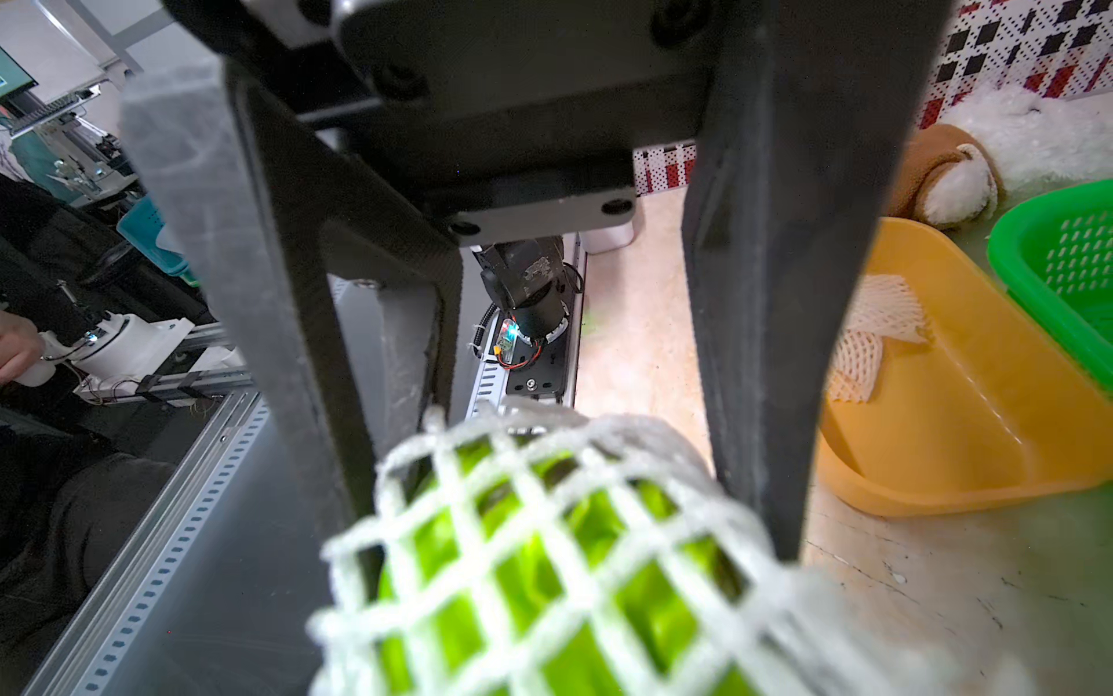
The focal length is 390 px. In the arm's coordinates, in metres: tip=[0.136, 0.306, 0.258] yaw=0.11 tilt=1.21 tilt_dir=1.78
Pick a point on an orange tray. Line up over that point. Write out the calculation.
Orange tray: at (964, 421)
Where the gripper would land: (654, 666)
Offset right in the picture ≈ 0.260 m
Offset up in the picture ≈ 0.137 m
Picture right, in the arm's axes = (cos(yaw), sin(yaw)) = (cos(0.11), sin(0.11)) = (0.994, 0.110)
Picture up, in the arm's axes = (-sin(yaw), cos(yaw)) = (-0.110, 0.994)
Move = offset right × picture right + offset up × picture up = 0.260 × (0.994, 0.110) + 0.137 × (-0.110, 0.994) = (0.243, 0.165) m
Goal = tip + move = (0.136, 0.306) + (0.243, 0.165) = (0.379, 0.471) m
Distance to move = √(0.243² + 0.165²) = 0.294 m
Lined up before moving (within 0.02 m)? 0.294 ≥ 0.02, so no
